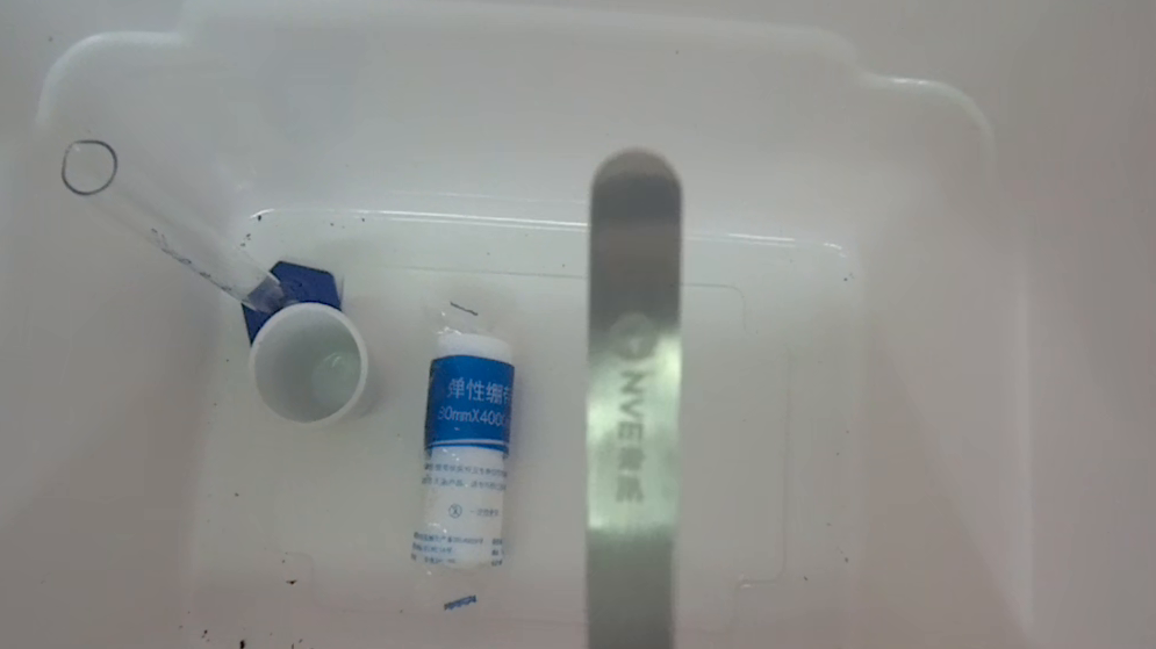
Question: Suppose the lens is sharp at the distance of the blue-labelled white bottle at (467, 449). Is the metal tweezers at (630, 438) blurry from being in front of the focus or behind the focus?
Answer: In front of the focus

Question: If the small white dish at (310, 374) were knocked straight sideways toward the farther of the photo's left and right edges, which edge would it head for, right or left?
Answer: Right

